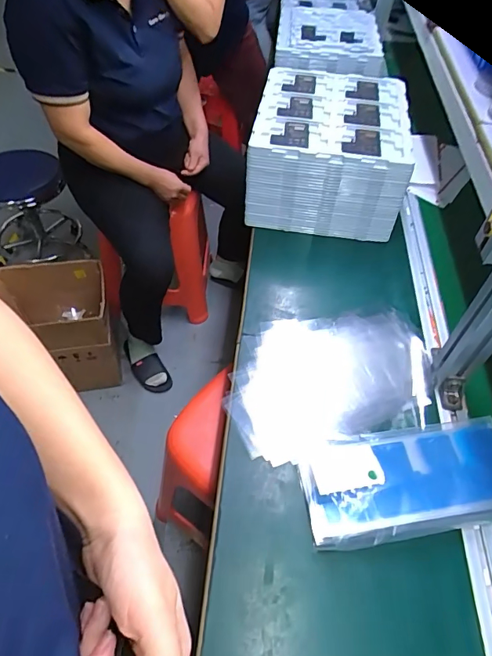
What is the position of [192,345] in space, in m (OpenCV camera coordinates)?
(-0.181, 0.059, 1.486)

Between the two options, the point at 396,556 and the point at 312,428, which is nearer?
the point at 396,556

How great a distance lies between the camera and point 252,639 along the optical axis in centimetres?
46.5

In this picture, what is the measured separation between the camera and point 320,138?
758mm

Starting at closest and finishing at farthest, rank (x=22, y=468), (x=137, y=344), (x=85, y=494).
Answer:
(x=22, y=468) → (x=85, y=494) → (x=137, y=344)

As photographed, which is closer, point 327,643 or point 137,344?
point 327,643

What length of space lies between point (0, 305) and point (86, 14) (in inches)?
33.62

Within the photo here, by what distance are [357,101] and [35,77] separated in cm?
70.9

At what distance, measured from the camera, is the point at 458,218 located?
35.90 inches

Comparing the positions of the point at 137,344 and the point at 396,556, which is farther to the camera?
the point at 137,344

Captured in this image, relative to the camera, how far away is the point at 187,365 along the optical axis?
1.432m

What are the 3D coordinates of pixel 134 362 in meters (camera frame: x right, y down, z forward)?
(-0.352, 0.107, 1.390)

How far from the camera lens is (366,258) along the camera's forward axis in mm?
816

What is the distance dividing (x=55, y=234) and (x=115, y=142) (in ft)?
2.718

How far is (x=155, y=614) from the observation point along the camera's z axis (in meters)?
0.245

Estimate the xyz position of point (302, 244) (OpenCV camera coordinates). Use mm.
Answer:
(106, -159, 838)

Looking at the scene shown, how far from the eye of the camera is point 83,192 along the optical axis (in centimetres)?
117.4

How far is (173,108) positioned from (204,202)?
0.315 meters

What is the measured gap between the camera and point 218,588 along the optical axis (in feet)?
1.621

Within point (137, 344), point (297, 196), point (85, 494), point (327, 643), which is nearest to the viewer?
point (85, 494)

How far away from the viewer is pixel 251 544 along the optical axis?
0.520 metres

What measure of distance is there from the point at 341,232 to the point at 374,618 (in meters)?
0.610

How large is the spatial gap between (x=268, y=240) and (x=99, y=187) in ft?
1.702
